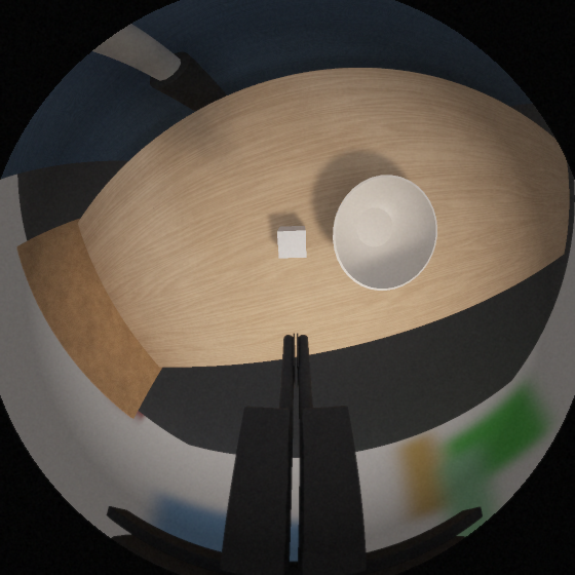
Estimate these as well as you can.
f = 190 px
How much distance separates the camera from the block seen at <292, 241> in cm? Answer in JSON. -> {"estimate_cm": 25.7}
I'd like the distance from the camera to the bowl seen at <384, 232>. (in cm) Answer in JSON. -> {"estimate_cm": 27.3}
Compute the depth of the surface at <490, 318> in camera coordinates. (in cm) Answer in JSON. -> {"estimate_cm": 105.3}
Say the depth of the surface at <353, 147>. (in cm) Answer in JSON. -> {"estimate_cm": 21.8}
